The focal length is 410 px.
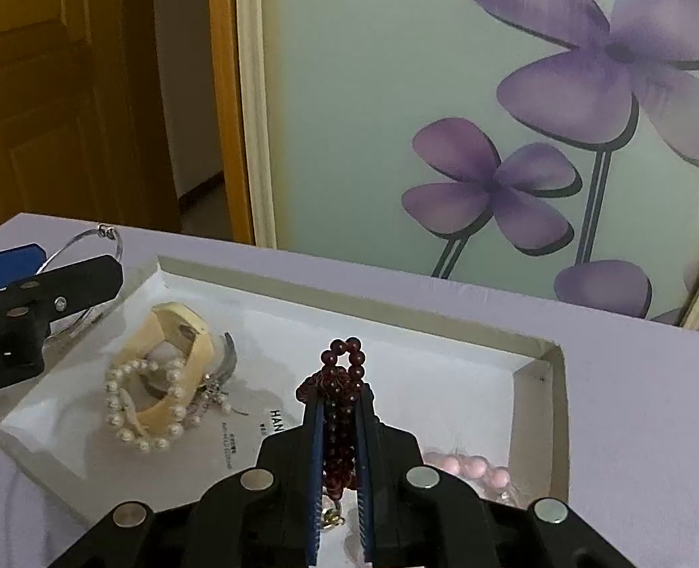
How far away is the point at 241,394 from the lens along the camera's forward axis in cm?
22.6

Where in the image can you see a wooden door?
[25,27]

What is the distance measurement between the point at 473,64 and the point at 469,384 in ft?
1.515

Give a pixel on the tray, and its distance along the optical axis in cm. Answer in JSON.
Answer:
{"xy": [548, 389], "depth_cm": 21.4}

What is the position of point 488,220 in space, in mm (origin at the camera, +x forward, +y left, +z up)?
(625, -219, 100)

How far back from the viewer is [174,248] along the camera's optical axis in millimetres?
367

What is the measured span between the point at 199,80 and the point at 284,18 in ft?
5.729

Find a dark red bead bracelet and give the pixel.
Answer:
(340,375)

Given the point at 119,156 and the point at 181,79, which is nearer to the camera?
the point at 119,156

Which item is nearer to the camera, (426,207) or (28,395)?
(28,395)

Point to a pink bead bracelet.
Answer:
(464, 473)

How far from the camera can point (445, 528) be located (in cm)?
6.2

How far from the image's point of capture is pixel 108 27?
45.72 inches

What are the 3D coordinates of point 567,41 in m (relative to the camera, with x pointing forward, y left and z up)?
(0.433, -0.298, 0.331)

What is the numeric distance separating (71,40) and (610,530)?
67.63 inches

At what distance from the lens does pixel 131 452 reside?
0.613 feet

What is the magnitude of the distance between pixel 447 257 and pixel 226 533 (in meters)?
0.655

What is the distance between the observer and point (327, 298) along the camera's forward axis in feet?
0.876

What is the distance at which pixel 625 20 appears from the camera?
15.01 inches

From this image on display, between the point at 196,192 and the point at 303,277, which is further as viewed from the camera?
the point at 196,192

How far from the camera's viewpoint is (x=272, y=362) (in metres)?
0.247
